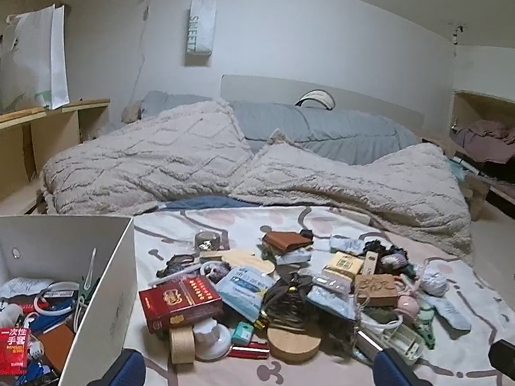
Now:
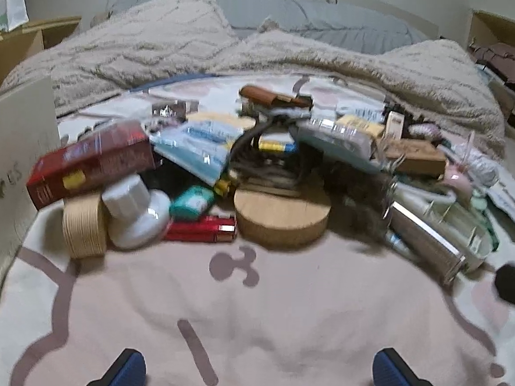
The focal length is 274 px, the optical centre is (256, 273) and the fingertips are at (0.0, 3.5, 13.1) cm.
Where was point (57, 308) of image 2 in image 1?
out of view
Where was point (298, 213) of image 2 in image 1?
[304, 343]
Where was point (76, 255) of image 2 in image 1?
[176, 362]
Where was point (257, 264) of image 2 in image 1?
[282, 372]
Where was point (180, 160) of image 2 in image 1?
[233, 305]
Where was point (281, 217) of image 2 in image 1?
[294, 346]
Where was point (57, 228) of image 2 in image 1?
[151, 339]
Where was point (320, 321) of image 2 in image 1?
out of view
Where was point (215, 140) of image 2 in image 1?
[252, 288]
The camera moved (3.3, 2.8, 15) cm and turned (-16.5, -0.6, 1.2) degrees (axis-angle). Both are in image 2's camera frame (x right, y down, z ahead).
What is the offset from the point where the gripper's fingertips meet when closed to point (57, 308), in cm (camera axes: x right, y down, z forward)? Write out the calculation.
Match in image 1: out of view, so can't triangulate
Depth ≈ 12.7 cm
Right of the camera ≈ -11.6 cm
Down from the camera ≈ 2.0 cm
From the fingertips = (right, down, depth) - fingertips = (-11.6, 2.0, 12.7) - (0.0, 3.5, 13.1) = (-11.6, -1.5, -0.4) cm
Between the fingers? no
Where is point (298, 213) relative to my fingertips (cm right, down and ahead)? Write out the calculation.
Match in image 1: (304, 343)
Lens distortion: too large to triangulate
Depth ≈ 17.0 cm
Right of the camera = (x - centre x) * depth / focal length = (298 - 256) * 17.0 / 274 = 2.6 cm
Down from the camera = (y - centre y) * depth / focal length = (213 - 273) * 17.0 / 274 = -3.7 cm
From the fingertips = (right, down, depth) - fingertips = (2.6, -3.7, 17.0) - (0.0, 3.5, 13.1) = (2.6, -7.2, 3.9) cm
Between the fingers? no
